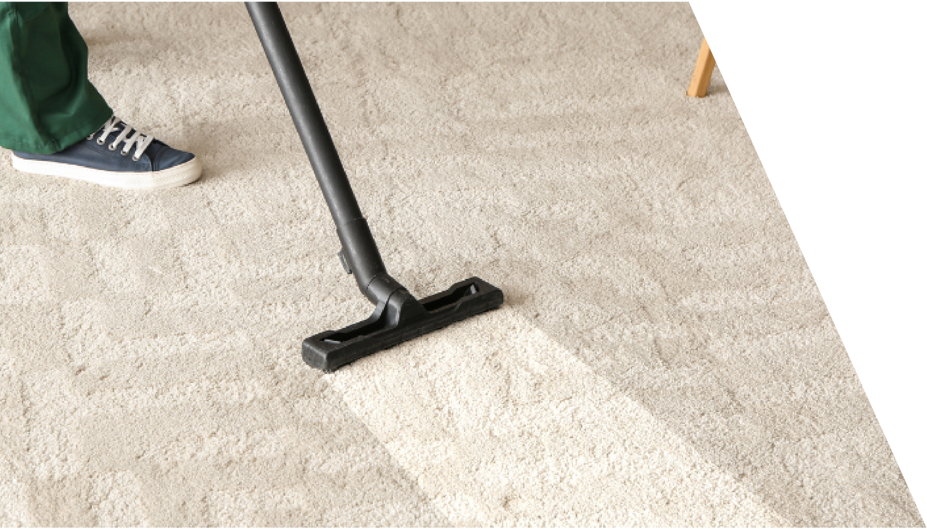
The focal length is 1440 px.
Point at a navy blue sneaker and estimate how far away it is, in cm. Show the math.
Position in the image: (117, 160)
Endpoints: (13, 157), (198, 164)
Apparent size = √((198 - 13)² + (164 - 157)²) = 185 px
True size ≈ 28.0 cm
Depth = focal length × true size / apparent size = 1440 × 28.0 / 185 = 217.9 cm
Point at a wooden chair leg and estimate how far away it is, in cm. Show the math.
Position in the image: (702, 70)
Endpoints: (696, 96), (707, 37)
Apparent size = √((707 - 696)² + (96 - 37)²) = 60 px
True size ≈ 10.2 cm
Depth = focal length × true size / apparent size = 1440 × 10.2 / 60 = 244.8 cm
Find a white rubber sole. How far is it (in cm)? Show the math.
Position in the image: (116, 177)
Endpoints: (14, 166), (197, 177)
Apparent size = √((197 - 14)² + (177 - 166)²) = 183 px
True size ≈ 27.8 cm
Depth = focal length × true size / apparent size = 1440 × 27.8 / 183 = 218.8 cm
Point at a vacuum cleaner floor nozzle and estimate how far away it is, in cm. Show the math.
Position in the image: (399, 323)
Endpoints: (302, 356), (497, 288)
Apparent size = √((497 - 302)² + (356 - 288)²) = 207 px
True size ≈ 26.9 cm
Depth = focal length × true size / apparent size = 1440 × 26.9 / 207 = 187.1 cm
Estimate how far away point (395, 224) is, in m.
2.109
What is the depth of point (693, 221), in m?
2.140
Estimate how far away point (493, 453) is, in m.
1.738
